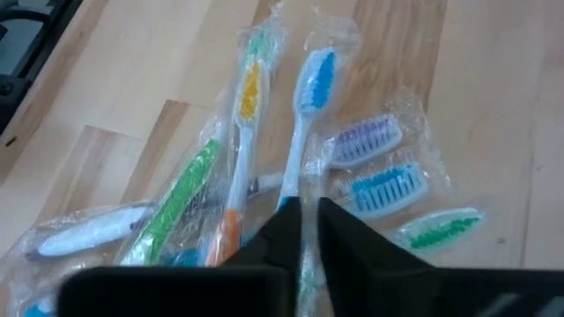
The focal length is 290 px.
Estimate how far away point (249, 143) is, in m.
0.122
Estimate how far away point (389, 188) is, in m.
0.113
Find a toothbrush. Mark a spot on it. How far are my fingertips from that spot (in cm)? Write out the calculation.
Where the fingertips would meet: at (310, 208), depth ~ 10.9 cm
Toothbrush: at (315, 79), depth ~ 12.2 cm
Forward = object depth - fingertip depth = 12.2 - 10.9 = 1.3 cm
Right of the fingertips ~ 0.4 cm
Down from the fingertips ~ -5.3 cm
Total distance = sqrt(forward**2 + right**2 + down**2) = sqrt(1.3**2 + 0.4**2 + (-5.3)**2) = 5.5 cm
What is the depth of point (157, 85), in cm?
16.3
